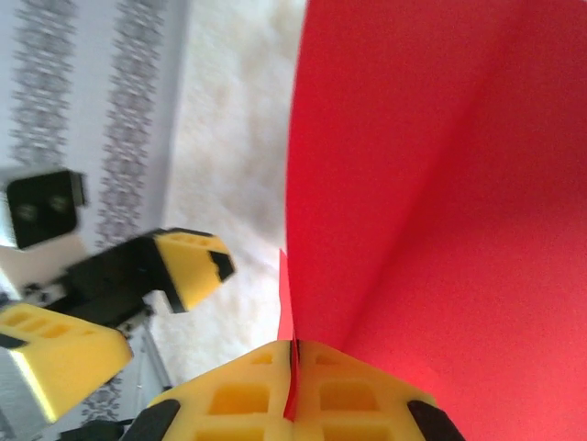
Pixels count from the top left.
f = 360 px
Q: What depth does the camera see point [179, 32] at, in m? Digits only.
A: 0.669
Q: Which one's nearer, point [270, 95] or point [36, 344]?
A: point [36, 344]
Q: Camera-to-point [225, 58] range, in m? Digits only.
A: 0.459
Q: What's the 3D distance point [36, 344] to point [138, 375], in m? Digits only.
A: 0.717
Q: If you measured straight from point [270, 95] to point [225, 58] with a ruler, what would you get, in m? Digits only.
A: 0.156
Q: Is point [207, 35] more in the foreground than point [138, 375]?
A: yes
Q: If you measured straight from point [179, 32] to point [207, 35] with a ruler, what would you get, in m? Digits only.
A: 0.188
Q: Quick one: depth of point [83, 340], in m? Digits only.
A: 0.146
